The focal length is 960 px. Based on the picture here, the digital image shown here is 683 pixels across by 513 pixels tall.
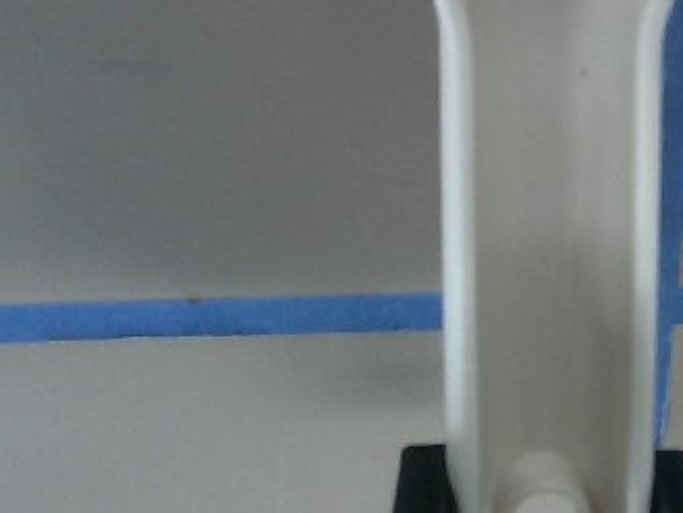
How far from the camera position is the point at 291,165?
0.20 m

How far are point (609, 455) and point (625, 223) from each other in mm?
37

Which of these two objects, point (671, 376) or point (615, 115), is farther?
point (671, 376)

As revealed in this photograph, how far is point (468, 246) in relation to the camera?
0.489 ft

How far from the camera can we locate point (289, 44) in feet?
0.64

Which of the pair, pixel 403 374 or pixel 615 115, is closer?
pixel 615 115

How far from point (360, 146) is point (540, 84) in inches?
2.38

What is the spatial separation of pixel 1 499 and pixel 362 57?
132mm

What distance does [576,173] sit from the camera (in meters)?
0.15

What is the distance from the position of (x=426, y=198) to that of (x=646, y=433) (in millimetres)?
78

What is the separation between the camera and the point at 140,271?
212 mm

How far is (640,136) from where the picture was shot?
144 mm

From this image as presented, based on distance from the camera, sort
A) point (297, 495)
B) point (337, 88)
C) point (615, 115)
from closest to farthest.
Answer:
point (615, 115)
point (337, 88)
point (297, 495)

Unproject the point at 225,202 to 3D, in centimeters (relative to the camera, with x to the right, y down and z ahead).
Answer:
(-2.4, -1.1, 20.6)

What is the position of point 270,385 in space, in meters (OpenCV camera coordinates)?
(-0.016, 0.029, 0.219)

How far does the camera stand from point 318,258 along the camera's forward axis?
0.21 meters

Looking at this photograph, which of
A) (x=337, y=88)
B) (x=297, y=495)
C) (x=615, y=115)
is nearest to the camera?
(x=615, y=115)

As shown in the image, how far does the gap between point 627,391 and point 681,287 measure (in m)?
0.07

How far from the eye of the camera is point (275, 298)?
212mm

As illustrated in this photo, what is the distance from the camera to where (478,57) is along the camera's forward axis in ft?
0.48

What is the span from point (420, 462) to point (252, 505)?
0.09 meters

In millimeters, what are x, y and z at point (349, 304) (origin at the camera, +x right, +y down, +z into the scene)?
(2, 10, 212)

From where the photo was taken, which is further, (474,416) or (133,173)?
(133,173)
